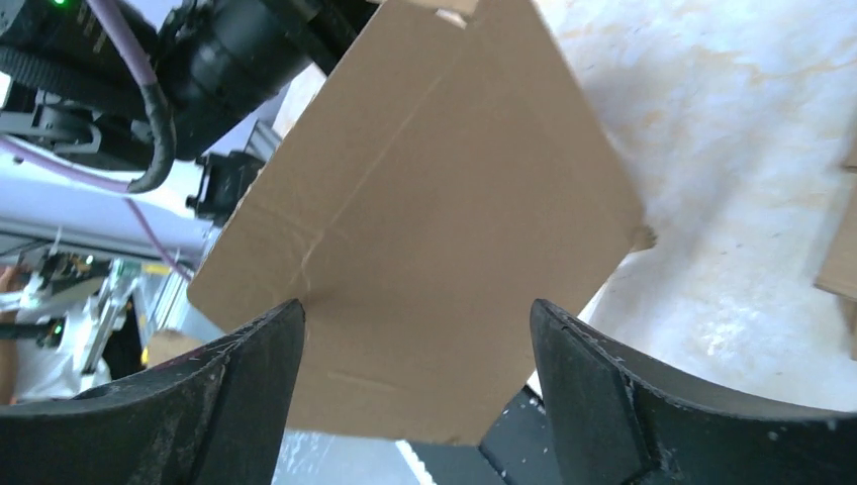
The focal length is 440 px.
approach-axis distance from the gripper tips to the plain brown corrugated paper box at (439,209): 4cm
